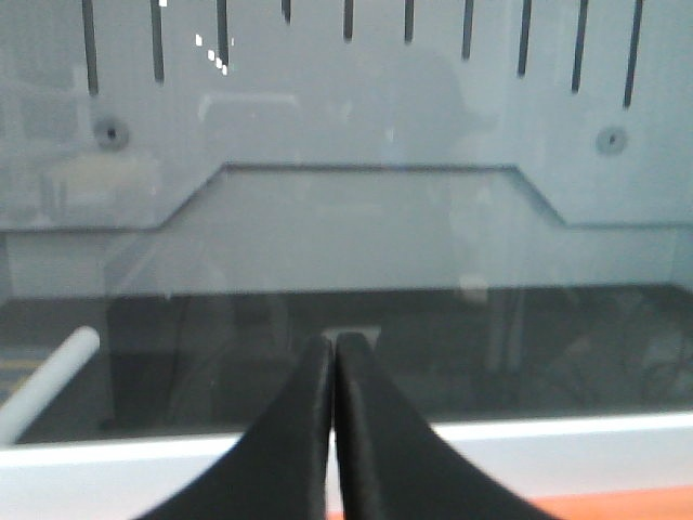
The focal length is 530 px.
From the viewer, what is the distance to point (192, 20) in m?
0.840

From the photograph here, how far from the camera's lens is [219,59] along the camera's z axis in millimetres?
860

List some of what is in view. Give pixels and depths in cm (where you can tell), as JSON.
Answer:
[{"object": "white tube", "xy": [49, 384]}, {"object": "grey slotted back wall", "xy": [347, 108], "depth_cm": 89.2}]

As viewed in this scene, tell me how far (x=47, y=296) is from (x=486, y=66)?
33.21 inches

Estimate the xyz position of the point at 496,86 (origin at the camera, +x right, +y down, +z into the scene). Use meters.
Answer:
(0.276, -0.253, 0.915)

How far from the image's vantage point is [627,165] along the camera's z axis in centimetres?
97.2

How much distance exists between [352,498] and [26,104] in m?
0.936

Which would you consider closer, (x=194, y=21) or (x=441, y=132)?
(x=194, y=21)

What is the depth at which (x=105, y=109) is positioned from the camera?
2.759 ft

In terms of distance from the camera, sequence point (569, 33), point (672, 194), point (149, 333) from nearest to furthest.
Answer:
point (149, 333), point (569, 33), point (672, 194)

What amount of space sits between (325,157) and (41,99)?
0.451m

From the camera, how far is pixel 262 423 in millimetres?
80

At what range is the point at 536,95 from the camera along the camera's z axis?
926 millimetres

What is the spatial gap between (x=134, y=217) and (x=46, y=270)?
0.174 metres

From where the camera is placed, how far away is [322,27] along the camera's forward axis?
85.8cm

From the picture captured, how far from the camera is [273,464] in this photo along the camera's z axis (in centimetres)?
6.9

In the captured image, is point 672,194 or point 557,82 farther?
point 672,194

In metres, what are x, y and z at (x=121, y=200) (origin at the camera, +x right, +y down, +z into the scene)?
(-0.350, -0.056, 0.888)
